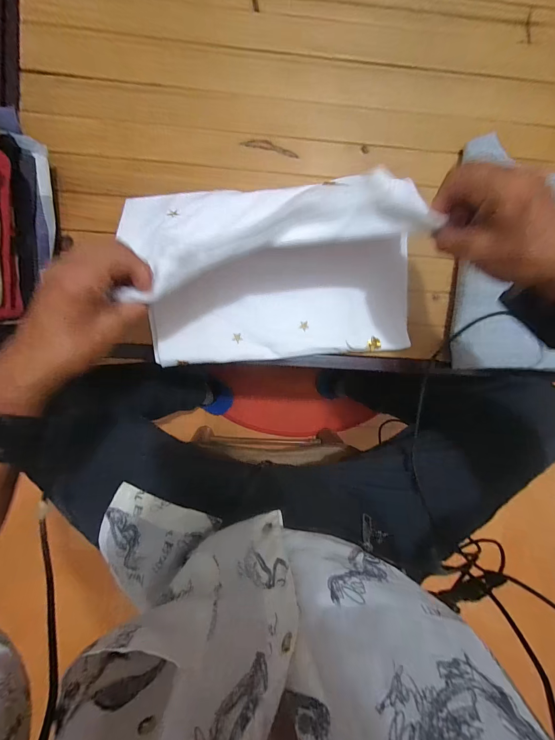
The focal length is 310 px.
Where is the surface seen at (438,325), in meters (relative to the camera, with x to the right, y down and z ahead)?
(0.236, -0.065, 0.462)

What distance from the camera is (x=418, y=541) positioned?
0.416 meters

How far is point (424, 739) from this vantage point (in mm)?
147

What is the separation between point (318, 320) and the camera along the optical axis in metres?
0.448

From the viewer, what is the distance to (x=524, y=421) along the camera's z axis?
43.0 cm

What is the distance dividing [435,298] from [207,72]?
444mm

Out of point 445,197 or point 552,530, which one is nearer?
point 445,197

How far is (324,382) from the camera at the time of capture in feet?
2.664

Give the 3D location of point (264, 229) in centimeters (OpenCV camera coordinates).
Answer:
(-1.3, -13.6, 30.3)

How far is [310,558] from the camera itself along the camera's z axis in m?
0.263

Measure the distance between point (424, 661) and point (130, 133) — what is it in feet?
2.034

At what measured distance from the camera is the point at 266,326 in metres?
0.441

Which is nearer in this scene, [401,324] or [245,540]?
[245,540]

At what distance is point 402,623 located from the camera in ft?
0.678

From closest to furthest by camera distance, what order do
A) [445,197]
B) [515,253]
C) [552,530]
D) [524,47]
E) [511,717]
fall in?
[511,717]
[515,253]
[445,197]
[524,47]
[552,530]

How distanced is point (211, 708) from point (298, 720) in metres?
0.052

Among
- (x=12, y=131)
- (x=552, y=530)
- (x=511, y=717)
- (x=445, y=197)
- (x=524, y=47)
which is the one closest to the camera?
(x=511, y=717)

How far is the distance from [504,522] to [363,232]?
1.048 meters

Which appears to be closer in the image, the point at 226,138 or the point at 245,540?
the point at 245,540

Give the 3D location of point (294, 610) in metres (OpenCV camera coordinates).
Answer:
(0.013, 0.177, 0.231)

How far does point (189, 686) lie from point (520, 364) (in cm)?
48.7

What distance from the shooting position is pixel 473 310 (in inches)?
16.94

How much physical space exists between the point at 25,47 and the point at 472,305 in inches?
26.94
